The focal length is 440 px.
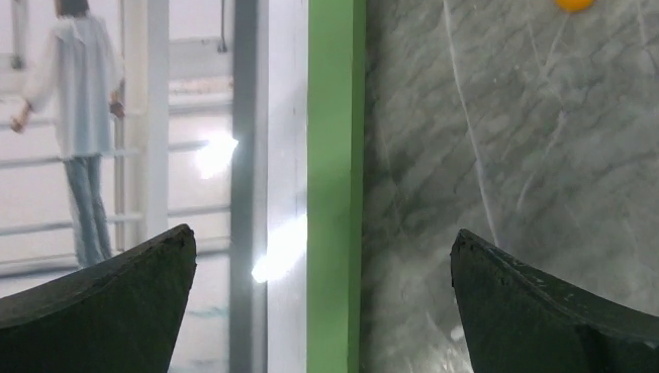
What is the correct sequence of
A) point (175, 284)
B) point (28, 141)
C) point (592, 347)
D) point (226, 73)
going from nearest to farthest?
point (592, 347), point (175, 284), point (226, 73), point (28, 141)

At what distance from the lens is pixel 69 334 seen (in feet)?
0.266

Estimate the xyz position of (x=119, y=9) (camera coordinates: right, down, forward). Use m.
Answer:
(-0.114, -0.096, 0.238)

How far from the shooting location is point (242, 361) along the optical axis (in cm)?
23.0

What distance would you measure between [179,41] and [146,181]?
0.250 feet

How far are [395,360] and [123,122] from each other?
0.191m

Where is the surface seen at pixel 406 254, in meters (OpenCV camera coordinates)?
(0.037, 0.032, 0.209)

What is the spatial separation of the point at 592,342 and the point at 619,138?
0.146 metres

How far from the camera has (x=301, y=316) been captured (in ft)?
0.718

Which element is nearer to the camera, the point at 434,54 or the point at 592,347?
the point at 592,347

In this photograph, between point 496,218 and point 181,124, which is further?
point 181,124

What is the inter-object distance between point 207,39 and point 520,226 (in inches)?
6.92

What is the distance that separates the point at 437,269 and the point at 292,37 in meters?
0.131

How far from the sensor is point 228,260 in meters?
0.227

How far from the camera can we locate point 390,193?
0.209m

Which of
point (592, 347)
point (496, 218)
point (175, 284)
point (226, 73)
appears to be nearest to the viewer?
point (592, 347)

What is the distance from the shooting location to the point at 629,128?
0.176m

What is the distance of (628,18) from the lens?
0.174m

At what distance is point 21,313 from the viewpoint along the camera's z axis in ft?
0.246

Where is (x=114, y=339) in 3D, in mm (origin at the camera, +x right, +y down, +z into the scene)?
(-48, 34, 97)

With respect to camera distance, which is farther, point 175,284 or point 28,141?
point 28,141

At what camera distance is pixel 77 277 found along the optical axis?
0.097 metres

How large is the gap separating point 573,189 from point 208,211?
17.4cm
